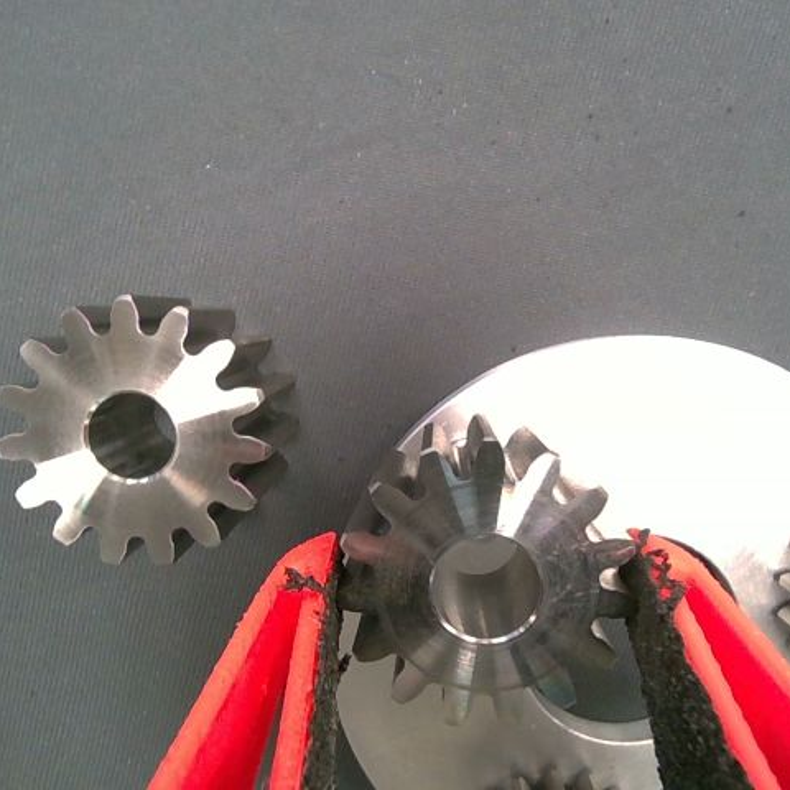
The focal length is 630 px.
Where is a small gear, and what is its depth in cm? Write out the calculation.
Position in the image: (145, 395)
Edge pixels: (6, 407), (275, 454)
Size in pixels = √((275 − 6)² + (454 − 407)²) = 273 px
Real size ≈ 5.0 cm
Distance from the camera = focal length × real size ÷ size in pixels = 630 × 5.0 ÷ 273 = 11.5 cm
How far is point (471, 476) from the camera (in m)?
0.087
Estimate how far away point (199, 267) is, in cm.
13.9
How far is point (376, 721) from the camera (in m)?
0.146
